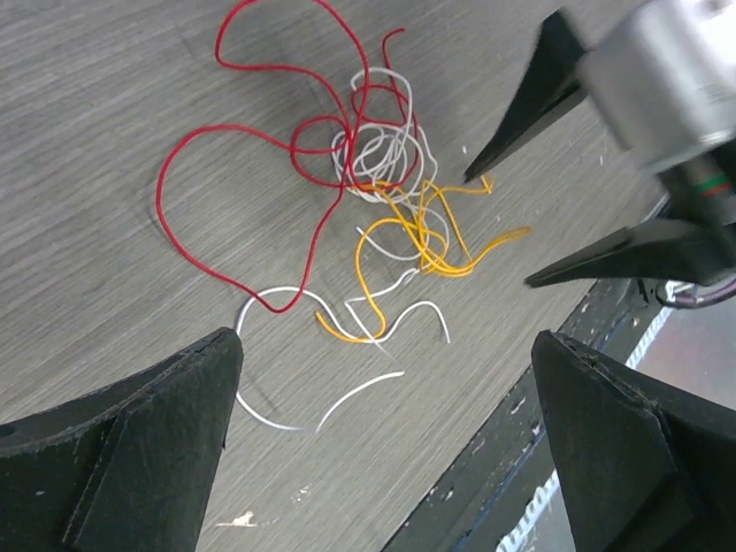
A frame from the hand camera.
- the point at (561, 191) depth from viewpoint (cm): 43.0
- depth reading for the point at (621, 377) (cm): 9.7
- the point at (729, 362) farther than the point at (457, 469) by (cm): 31.7
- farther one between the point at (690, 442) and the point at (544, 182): point at (544, 182)
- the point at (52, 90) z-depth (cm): 21.9
